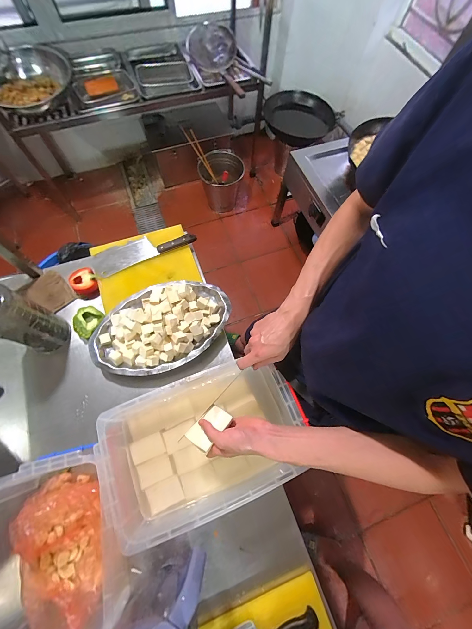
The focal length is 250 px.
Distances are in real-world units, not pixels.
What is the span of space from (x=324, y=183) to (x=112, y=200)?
4.851 ft

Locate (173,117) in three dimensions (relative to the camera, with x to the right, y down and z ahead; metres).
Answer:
(-0.441, -1.389, 1.755)

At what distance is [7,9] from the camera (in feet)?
3.641

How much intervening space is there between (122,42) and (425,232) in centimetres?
212.5

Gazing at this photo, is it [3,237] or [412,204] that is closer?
[412,204]

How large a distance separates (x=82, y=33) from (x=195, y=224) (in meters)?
1.104

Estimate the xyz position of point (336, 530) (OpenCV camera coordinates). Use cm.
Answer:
(48.3, 104.4, 120.3)

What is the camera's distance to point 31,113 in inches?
46.42

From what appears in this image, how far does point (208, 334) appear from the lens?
0.686 meters

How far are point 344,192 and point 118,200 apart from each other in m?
1.563

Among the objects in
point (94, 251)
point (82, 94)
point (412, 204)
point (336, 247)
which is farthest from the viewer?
point (82, 94)

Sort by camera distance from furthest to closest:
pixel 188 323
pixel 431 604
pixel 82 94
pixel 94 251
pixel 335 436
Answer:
pixel 82 94 → pixel 431 604 → pixel 94 251 → pixel 188 323 → pixel 335 436

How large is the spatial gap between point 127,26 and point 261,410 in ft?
7.101

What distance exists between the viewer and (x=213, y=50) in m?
1.572

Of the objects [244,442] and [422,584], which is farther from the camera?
[422,584]

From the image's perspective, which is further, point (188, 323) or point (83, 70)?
point (83, 70)

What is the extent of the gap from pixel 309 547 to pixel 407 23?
2.987m

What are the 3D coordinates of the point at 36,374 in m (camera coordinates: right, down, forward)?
(-0.520, 0.157, 0.652)

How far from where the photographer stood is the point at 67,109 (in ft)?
4.211

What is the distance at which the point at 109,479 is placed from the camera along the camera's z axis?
0.463m

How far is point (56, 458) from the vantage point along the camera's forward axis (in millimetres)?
498

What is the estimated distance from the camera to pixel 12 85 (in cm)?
116.2

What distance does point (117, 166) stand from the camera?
1977mm
